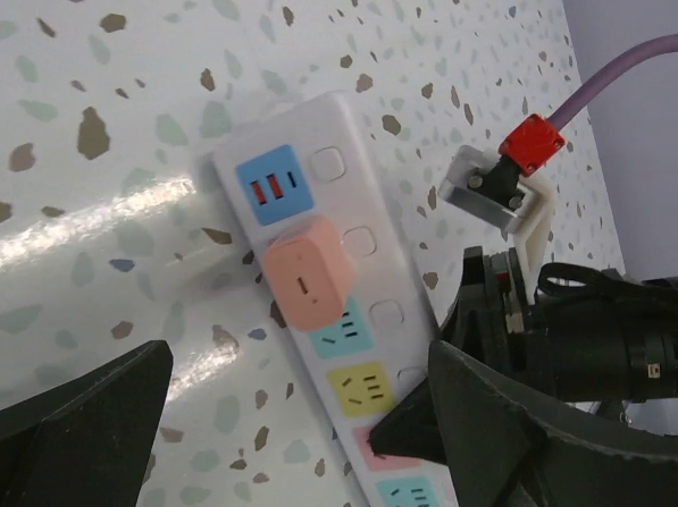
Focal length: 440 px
Input: With a depth crop keeping only points farther than some threshold, which of the pink plug or the pink socket cube at (376,462) could be kept while the other is removed?
Output: The pink socket cube
Input: If the robot collected items in top-down order as shown in the photo, which of the pink socket cube at (376,462) or the pink plug would be collected earlier?
Output: The pink plug
Input: Would a line sliding down from the top of the photo reach the pink socket cube at (376,462) before the pink plug?
Output: No
Input: Could a small rightward step, from the camera's view, help line the gripper up with the pink socket cube at (376,462)?
Output: Yes
